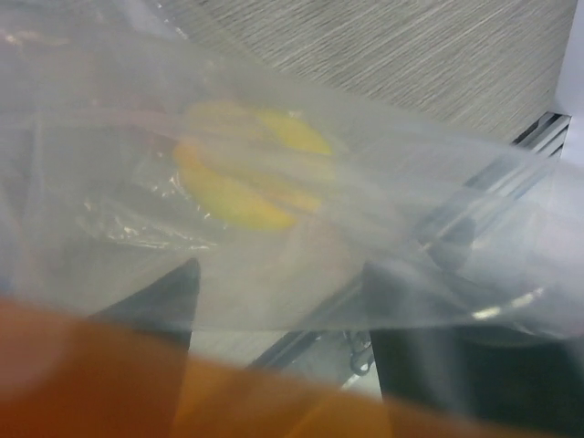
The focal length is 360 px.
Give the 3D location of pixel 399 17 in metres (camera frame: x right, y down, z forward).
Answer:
(0.067, -0.127, 0.222)

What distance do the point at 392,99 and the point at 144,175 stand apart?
0.574 feet

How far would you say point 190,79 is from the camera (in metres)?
0.168

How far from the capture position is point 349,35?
8.10 inches

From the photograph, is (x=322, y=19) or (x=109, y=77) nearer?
(x=109, y=77)

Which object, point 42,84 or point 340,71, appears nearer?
point 42,84

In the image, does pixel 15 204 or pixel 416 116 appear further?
pixel 416 116

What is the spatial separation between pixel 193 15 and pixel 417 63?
6.44 inches

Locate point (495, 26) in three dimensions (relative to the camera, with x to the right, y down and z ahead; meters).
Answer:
(0.163, -0.157, 0.286)

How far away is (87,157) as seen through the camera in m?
0.155

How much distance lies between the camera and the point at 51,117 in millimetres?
142

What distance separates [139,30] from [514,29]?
0.310m

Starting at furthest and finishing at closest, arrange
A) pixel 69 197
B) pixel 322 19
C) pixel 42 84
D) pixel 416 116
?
pixel 416 116 → pixel 322 19 → pixel 69 197 → pixel 42 84

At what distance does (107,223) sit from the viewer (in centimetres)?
16.8

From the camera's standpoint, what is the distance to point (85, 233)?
164mm

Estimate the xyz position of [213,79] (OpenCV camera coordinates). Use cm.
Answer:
(-3.9, -6.9, 17.4)

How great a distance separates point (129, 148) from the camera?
163mm

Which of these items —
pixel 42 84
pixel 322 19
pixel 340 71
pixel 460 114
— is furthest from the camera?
pixel 460 114

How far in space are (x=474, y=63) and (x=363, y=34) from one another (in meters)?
0.134

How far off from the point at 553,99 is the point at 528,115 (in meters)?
0.055

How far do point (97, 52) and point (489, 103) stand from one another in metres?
0.327

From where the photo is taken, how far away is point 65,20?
128mm

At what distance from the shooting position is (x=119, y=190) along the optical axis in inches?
6.57
